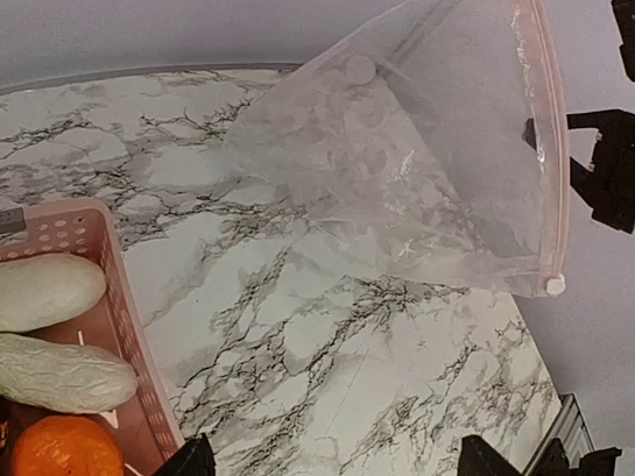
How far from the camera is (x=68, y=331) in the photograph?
0.271 metres

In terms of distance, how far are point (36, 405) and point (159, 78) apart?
38.8 centimetres

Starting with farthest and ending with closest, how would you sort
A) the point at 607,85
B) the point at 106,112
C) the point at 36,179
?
1. the point at 607,85
2. the point at 106,112
3. the point at 36,179

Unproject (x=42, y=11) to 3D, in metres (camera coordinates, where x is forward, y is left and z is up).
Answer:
(0.292, 0.284, 0.237)

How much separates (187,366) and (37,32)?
38.2 cm

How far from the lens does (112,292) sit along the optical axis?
0.903 ft

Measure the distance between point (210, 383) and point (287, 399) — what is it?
75 mm

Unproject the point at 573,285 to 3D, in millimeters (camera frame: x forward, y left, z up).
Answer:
(548, -421, -75)

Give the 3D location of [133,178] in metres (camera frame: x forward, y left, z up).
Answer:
(0.367, 0.186, 0.061)

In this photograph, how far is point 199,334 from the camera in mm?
334

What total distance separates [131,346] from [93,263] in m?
0.078

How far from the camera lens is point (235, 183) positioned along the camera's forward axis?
16.84 inches

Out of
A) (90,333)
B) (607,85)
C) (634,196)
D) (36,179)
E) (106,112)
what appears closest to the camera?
(634,196)

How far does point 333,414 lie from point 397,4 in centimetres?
60.8

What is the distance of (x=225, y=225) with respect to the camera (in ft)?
1.305

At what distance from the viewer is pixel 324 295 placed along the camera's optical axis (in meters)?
0.420

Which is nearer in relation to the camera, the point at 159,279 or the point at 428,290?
the point at 159,279

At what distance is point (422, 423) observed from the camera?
40.6cm

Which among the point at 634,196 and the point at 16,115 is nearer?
the point at 634,196

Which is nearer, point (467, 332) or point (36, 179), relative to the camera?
point (36, 179)

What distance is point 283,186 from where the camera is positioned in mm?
456

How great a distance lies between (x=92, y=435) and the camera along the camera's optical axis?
8.24 inches

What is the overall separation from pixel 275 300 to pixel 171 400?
143 millimetres
